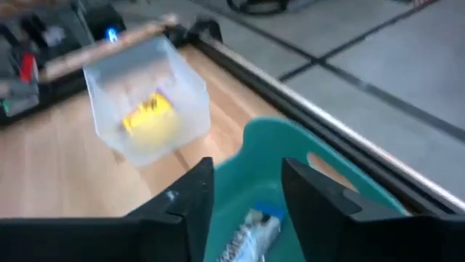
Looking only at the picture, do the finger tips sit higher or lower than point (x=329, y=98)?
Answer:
lower
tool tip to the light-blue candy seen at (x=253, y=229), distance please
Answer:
11.2 cm
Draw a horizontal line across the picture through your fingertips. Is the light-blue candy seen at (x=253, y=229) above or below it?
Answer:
below
